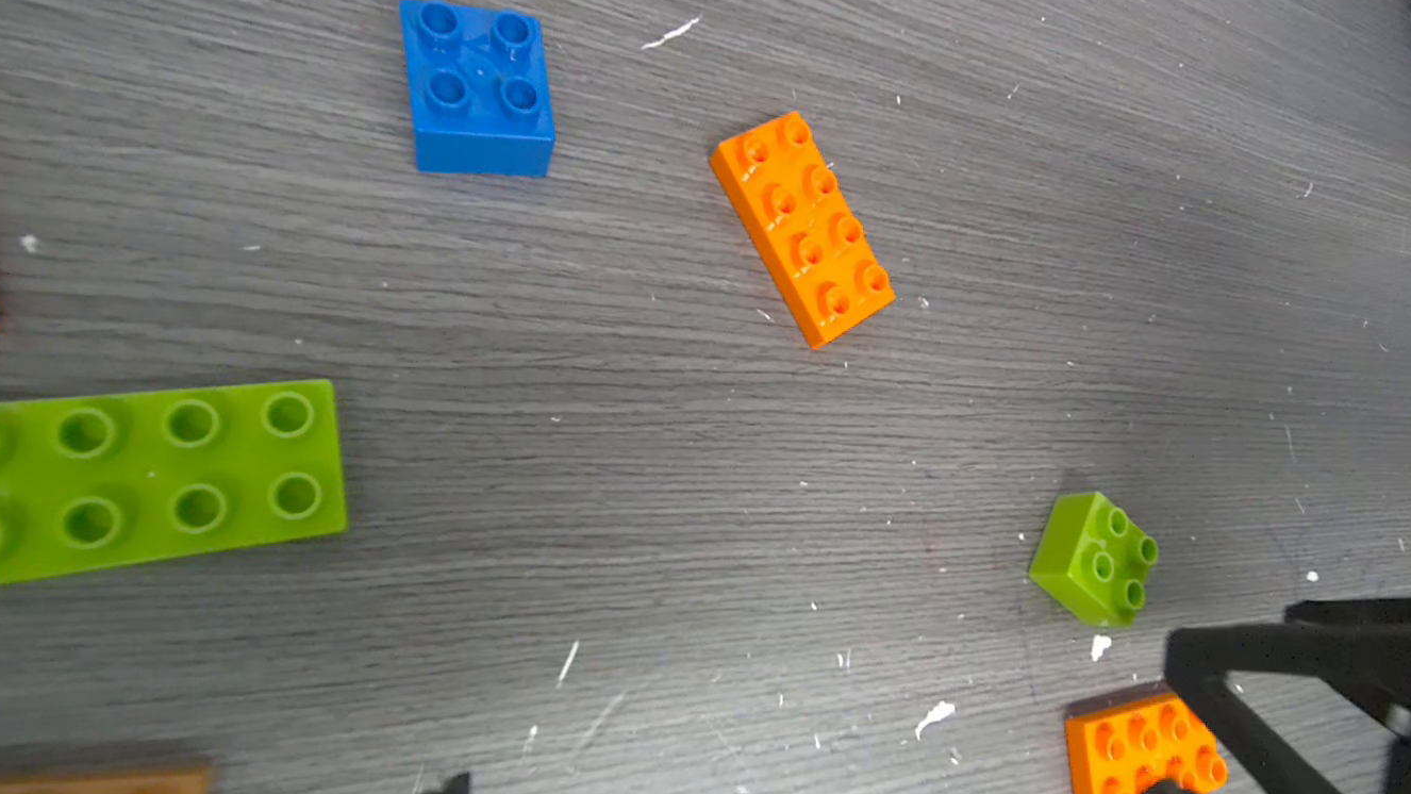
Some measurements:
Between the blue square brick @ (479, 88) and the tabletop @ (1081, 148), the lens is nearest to the blue square brick.
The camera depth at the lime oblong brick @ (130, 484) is 138 mm.
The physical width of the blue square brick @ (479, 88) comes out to 32 mm.
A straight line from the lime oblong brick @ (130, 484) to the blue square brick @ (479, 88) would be 107 mm long.
